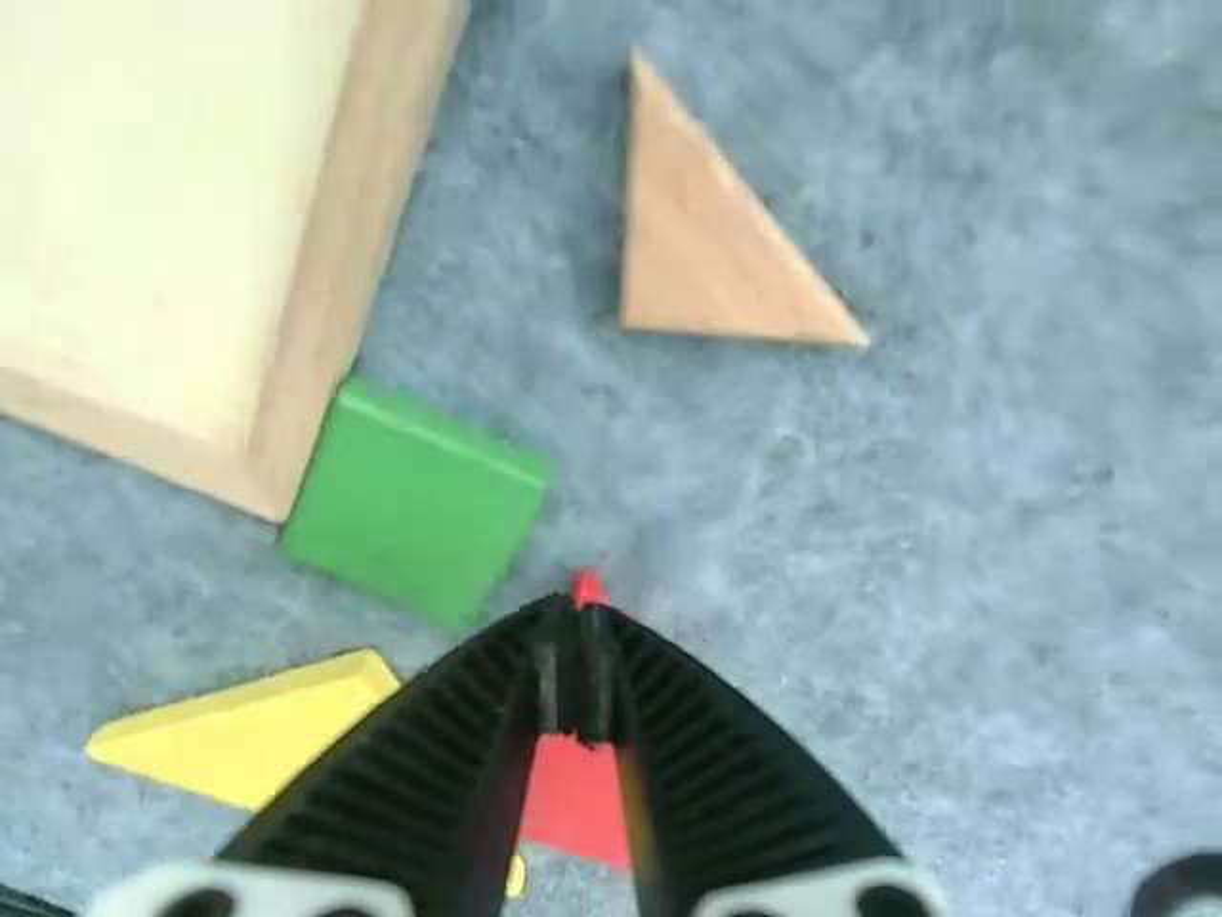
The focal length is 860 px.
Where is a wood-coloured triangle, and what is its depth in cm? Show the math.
Pixel: (705, 237)
Edge pixels: (619, 302), (755, 194)
Size in pixels = √((755 - 619)² + (302 - 194)²) = 174 px
True size ≈ 2.2 cm
Depth = focal length · true size / size in pixels = 860 · 2.2 / 174 = 10.9 cm
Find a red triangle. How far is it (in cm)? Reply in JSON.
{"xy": [575, 791], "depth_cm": 17.5}
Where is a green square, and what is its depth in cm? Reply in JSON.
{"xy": [417, 501], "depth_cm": 13.6}
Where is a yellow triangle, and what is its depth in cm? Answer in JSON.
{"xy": [245, 726], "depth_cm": 16.8}
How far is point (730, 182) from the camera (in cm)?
10.8
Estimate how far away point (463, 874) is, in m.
0.078
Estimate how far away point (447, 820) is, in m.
0.084
